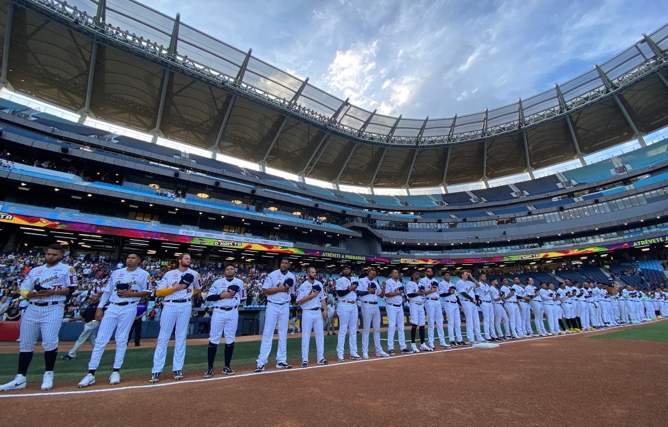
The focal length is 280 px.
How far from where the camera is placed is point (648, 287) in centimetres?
2697

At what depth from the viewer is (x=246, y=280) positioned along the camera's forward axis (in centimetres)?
2134

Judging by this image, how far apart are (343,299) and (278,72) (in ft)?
94.4

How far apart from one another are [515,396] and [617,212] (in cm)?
4361

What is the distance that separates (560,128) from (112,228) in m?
51.3

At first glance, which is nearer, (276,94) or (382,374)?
(382,374)

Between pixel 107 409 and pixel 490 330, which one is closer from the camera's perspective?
pixel 107 409

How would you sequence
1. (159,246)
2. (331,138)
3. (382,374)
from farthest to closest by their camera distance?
(331,138) > (159,246) > (382,374)

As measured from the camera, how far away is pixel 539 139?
39344 mm

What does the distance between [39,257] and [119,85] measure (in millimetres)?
19858

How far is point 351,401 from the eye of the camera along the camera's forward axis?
3.30m

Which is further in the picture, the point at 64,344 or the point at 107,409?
the point at 64,344

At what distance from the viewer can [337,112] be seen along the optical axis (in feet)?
109

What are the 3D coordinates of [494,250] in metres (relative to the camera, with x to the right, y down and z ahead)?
(21.89, 5.08, 37.81)

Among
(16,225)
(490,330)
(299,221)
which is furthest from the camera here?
(299,221)

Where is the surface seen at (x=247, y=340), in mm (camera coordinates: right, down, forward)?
(-3570, 5220, 11422)

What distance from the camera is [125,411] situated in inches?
120

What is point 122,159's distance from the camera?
79.2 feet

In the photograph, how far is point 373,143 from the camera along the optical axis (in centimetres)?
3697

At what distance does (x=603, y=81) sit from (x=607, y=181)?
13.1 metres

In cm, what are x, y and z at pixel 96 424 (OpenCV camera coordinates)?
(-227, 202, 265)

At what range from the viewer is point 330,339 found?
469 inches

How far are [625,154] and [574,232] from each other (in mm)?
16761
